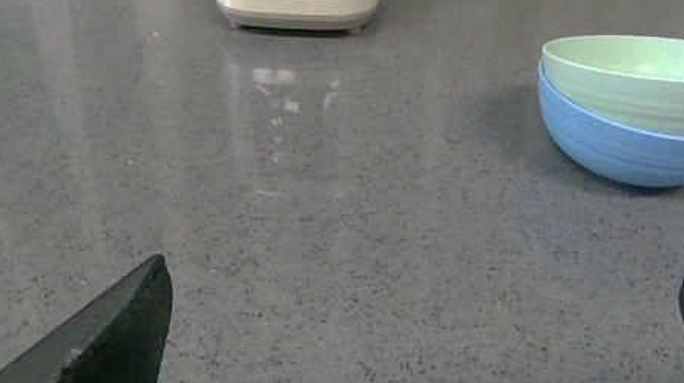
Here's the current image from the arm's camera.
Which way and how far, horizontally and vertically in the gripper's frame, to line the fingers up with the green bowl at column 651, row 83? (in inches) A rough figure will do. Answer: right by 5 in, then down by 2 in
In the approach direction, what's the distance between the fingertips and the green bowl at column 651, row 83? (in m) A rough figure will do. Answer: 0.21 m
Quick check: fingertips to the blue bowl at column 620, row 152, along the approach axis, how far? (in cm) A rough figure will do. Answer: 22 cm
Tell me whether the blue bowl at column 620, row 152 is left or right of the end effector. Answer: right
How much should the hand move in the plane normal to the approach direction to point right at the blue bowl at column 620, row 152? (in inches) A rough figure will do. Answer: right by 5 in, then down by 4 in
